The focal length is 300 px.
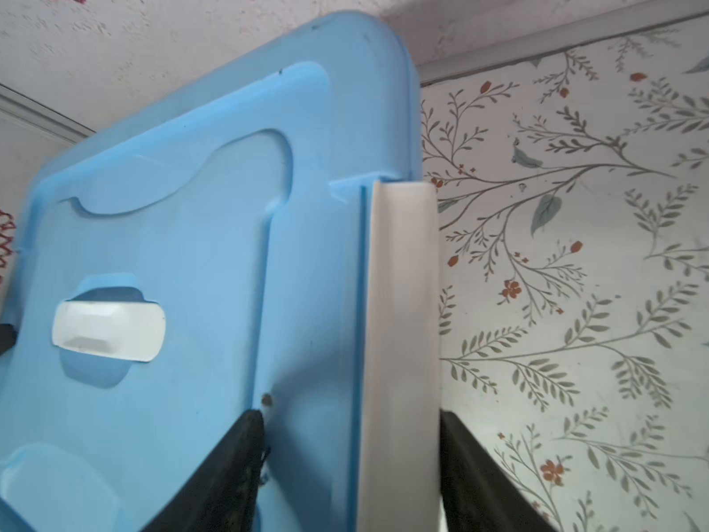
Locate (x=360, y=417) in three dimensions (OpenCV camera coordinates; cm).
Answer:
(0.2, 3.5, 7.4)

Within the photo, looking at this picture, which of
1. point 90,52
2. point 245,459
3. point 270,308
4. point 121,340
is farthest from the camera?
point 90,52

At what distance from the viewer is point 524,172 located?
0.241 meters

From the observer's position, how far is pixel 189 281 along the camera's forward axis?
0.127 meters

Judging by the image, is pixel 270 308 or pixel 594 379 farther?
pixel 594 379

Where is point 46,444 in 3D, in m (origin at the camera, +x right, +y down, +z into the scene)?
(-0.168, 0.091, 0.161)

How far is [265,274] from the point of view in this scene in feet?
0.350

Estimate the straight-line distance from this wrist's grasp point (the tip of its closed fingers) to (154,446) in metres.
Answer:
0.085

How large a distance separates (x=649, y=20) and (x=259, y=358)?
353 mm

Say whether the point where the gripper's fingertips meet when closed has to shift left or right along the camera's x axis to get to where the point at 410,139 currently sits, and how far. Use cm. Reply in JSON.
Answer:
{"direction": "right", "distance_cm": 2.1}

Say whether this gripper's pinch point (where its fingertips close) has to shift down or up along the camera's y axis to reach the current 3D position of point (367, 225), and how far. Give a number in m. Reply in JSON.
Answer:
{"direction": "up", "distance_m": 0.059}

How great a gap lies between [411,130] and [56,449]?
229 mm

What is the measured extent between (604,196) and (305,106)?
222 millimetres

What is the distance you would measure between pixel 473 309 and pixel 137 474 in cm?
22.4

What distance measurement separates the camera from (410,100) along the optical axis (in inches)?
3.96

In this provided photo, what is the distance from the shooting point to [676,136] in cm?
20.1

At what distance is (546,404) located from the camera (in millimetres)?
207

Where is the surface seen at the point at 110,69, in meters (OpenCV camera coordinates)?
(-0.345, -0.260, 0.406)

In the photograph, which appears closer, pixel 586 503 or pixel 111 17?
pixel 586 503

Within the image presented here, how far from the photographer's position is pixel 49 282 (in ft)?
0.651

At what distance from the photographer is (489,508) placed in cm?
6.2

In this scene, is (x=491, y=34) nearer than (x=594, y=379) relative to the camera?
No

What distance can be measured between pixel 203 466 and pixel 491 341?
213 mm

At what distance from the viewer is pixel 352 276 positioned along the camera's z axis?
85mm

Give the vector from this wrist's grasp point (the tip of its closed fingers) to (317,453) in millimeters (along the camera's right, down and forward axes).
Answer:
(-7, -1, -14)

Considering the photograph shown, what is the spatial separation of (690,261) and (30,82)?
0.822 metres

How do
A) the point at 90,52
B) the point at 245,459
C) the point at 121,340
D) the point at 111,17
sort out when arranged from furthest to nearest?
the point at 90,52, the point at 111,17, the point at 121,340, the point at 245,459
